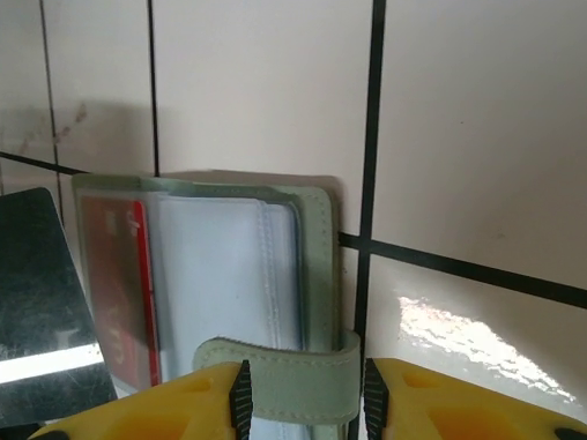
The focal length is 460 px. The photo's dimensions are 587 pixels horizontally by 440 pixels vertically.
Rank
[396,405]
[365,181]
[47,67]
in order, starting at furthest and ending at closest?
[47,67], [365,181], [396,405]

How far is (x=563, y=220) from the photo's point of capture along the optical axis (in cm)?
9.0

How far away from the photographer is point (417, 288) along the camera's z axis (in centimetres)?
11.5

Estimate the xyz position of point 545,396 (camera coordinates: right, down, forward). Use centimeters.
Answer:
(5.5, 3.8, 9.8)

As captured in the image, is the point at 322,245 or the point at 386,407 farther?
the point at 322,245

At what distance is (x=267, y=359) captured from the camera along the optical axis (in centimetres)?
12.0

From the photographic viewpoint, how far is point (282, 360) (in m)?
0.119

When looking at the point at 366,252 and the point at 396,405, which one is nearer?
the point at 396,405

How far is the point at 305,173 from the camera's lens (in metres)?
0.133

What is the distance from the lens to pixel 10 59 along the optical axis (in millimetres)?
271

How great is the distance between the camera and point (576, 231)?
0.291ft

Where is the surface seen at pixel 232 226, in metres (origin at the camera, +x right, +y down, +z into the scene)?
(-0.019, 0.002, 0.145)

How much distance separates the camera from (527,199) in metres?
0.094

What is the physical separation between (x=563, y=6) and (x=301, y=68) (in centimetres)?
6.5

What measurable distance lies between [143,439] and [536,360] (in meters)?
0.081

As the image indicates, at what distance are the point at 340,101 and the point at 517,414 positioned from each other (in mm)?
83

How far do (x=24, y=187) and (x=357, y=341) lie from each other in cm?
25.6

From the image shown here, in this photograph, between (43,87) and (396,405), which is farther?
(43,87)

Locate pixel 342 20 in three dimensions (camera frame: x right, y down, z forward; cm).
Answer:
(1.3, -5.1, 11.6)

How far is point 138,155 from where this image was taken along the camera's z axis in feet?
0.630

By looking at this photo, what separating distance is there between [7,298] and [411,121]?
5.92 inches

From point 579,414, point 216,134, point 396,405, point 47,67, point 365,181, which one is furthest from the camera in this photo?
point 47,67

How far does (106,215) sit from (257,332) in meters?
0.095
